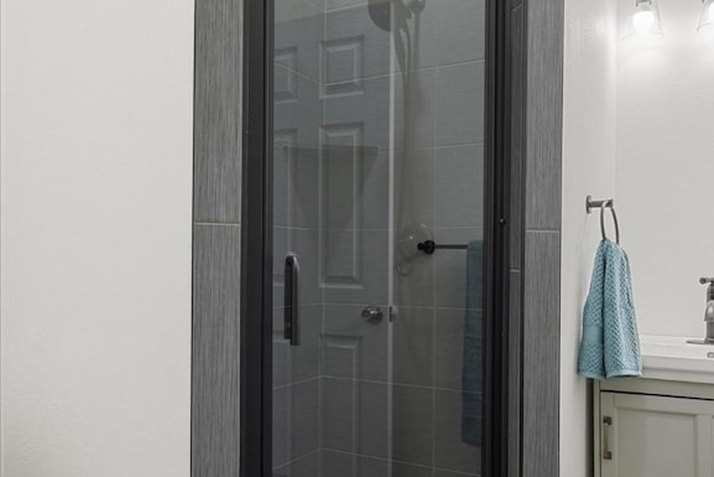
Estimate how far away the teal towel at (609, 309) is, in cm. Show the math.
Edge pixels: (608, 238), (608, 380)
Actual span ≈ 36.0 cm
Span in pixels = 380 - 238 = 142 px
Focal length ≈ 740 px
Distance from the camera = focal length × actual span / span in pixels = 740 × 36.0 / 142 = 187.6 cm
